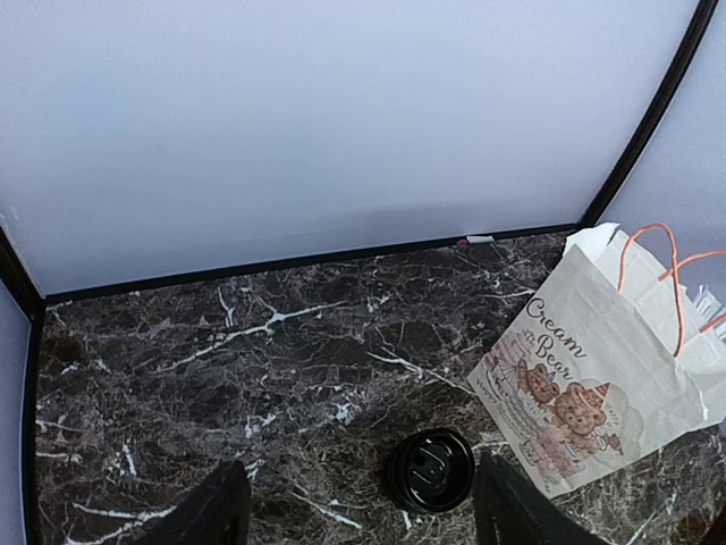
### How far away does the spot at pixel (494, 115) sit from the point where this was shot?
Close to 54.7 centimetres.

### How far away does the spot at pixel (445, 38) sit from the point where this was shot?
Close to 42.5 centimetres.

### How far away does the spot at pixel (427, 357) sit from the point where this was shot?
Close to 53.1 centimetres.

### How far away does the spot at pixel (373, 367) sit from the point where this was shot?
Close to 50.6 centimetres.

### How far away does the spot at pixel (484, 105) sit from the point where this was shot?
Close to 52.6 centimetres.

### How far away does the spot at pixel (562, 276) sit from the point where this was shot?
Close to 33.4 centimetres.

